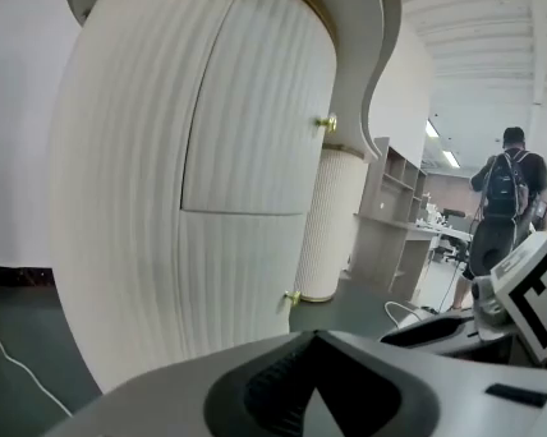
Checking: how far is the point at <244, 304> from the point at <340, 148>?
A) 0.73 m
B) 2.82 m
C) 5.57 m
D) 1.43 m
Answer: A
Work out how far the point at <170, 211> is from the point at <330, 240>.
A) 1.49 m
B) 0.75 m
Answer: B
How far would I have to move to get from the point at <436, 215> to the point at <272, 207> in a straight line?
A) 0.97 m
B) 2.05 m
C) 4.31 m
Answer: C
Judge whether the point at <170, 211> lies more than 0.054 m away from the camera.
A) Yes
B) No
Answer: A
